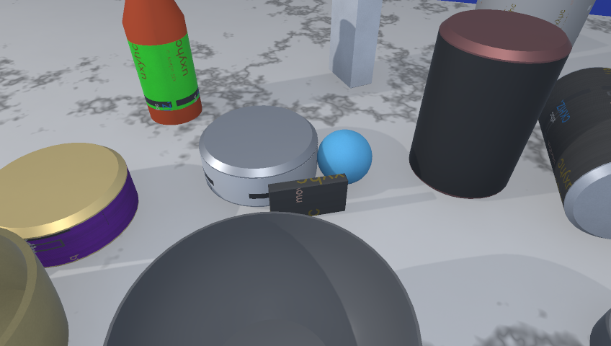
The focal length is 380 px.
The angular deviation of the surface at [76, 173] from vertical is 90°.
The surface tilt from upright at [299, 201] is 0°.
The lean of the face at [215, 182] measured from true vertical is 0°.
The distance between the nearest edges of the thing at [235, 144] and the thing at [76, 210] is 5 centimeters.
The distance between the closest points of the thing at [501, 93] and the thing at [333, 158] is 3 centimeters.
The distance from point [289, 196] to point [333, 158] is 4 centimeters.
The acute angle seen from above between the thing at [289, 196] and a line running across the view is 12°.
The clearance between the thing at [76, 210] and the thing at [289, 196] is 9 centimeters.
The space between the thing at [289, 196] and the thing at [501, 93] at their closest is 6 centimeters.
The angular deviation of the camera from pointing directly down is 49°.
